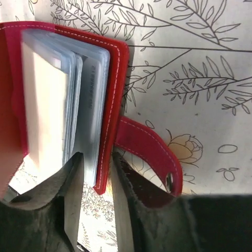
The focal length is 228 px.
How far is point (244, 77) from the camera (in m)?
0.09
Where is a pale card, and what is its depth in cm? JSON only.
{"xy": [42, 105], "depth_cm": 14.5}
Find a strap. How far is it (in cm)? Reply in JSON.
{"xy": [147, 149], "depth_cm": 12.8}
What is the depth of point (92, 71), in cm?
12.0
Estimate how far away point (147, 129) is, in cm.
12.6
